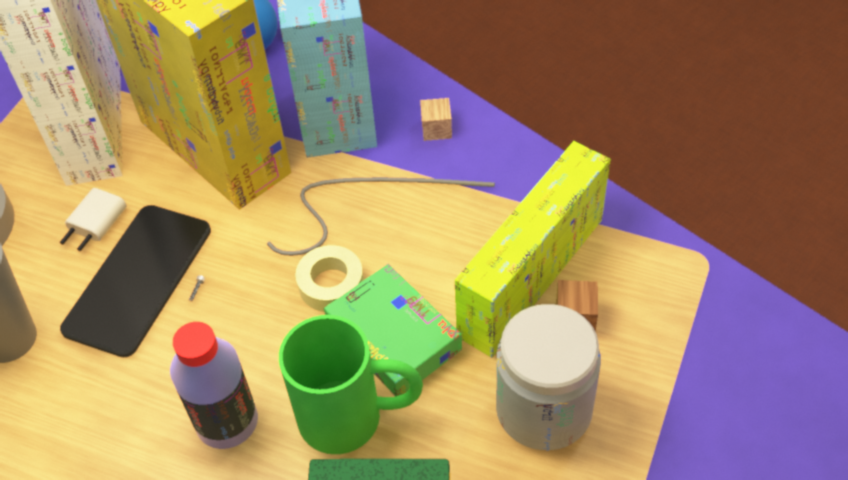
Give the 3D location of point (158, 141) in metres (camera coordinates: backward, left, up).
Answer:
(-1.045, 0.258, 0.096)

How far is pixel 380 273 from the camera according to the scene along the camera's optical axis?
2.972ft

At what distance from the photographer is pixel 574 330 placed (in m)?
0.778

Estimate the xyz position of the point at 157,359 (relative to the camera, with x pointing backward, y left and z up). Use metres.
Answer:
(-0.896, 0.222, -0.099)

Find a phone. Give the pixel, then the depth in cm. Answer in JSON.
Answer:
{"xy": [135, 281], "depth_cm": 93.5}

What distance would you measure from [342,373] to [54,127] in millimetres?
347

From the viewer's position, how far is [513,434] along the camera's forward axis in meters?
0.825

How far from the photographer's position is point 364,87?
0.962 meters

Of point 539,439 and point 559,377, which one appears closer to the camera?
point 559,377

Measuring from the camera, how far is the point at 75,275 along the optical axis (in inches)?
37.49

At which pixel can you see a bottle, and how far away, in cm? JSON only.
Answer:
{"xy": [212, 386], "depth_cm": 77.5}

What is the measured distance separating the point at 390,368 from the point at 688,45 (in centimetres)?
145.4

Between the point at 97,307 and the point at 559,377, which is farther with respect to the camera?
the point at 97,307

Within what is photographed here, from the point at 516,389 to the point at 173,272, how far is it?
0.340 metres

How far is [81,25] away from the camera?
95.2 cm

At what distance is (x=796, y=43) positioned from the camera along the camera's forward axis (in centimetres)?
204.6

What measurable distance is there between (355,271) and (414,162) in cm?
14.8

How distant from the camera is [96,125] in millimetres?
962
